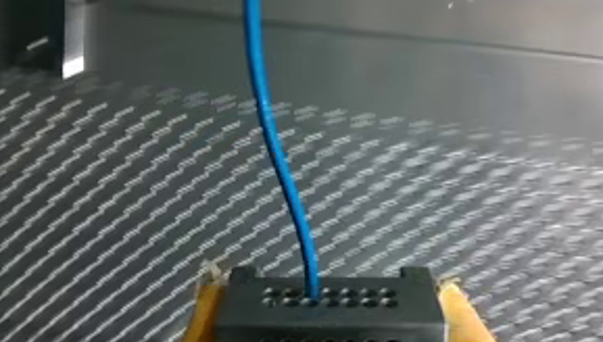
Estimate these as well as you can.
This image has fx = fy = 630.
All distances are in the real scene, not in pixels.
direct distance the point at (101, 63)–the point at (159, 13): 6 centimetres.
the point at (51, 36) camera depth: 45 centimetres.
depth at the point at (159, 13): 44 centimetres.
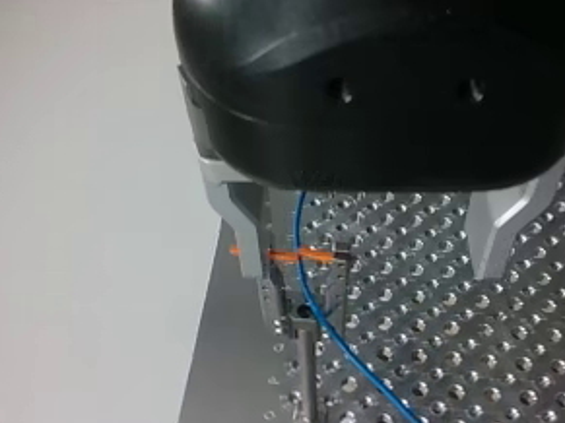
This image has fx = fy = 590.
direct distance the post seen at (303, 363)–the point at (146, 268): 18 centimetres.
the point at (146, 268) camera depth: 41 centimetres.
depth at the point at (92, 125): 50 centimetres.
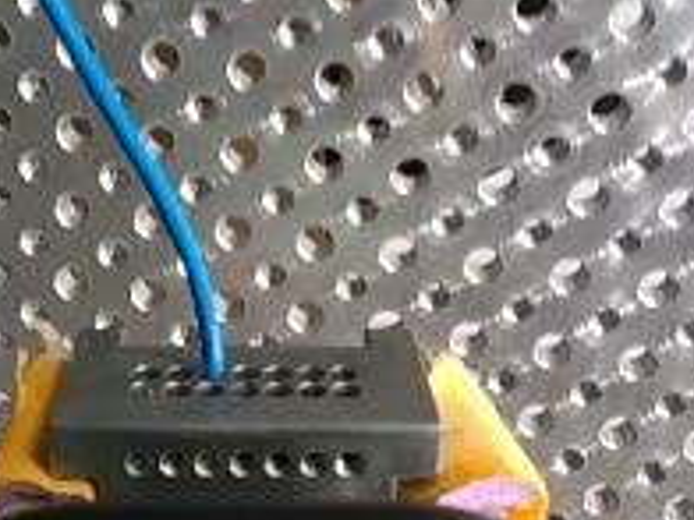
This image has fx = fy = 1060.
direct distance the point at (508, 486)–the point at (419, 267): 14 centimetres.
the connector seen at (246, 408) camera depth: 11 centimetres.
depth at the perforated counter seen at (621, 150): 25 centimetres.
